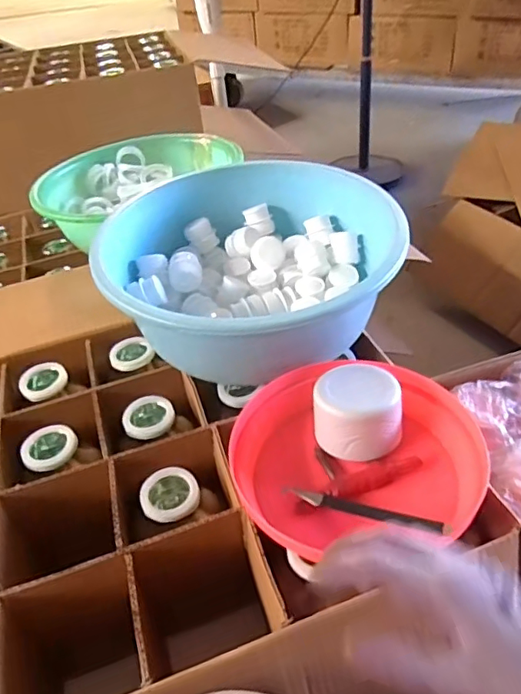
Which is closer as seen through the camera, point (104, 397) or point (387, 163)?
point (104, 397)

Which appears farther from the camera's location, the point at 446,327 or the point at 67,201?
the point at 446,327

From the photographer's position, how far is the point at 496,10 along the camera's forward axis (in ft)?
7.25

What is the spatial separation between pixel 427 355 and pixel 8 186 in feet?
3.33

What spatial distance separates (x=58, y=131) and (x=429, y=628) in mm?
1238

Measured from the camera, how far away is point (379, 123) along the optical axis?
8.910ft

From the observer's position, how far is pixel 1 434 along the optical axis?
2.040 ft

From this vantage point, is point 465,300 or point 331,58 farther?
point 331,58

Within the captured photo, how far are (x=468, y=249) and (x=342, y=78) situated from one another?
164.2 centimetres

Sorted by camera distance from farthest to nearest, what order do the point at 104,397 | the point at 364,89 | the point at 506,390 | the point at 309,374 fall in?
the point at 364,89 → the point at 506,390 → the point at 104,397 → the point at 309,374

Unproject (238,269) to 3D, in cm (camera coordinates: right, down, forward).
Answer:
(-3.0, -10.5, 75.2)

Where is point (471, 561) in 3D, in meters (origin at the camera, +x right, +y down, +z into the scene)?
(0.113, 0.115, 0.296)

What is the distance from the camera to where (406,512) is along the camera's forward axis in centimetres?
48.7

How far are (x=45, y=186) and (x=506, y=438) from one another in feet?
2.84

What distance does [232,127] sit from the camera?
152.8cm

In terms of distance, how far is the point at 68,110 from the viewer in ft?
3.92

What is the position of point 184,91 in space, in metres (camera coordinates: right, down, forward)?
(-0.165, -0.550, 1.187)

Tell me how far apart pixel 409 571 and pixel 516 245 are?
1.18 metres

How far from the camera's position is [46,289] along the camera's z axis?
0.86m

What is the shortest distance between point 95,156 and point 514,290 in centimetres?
93.2

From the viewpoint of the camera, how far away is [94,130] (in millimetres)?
1225

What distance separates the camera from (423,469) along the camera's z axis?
525 mm

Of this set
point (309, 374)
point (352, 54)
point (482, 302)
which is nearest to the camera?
point (309, 374)
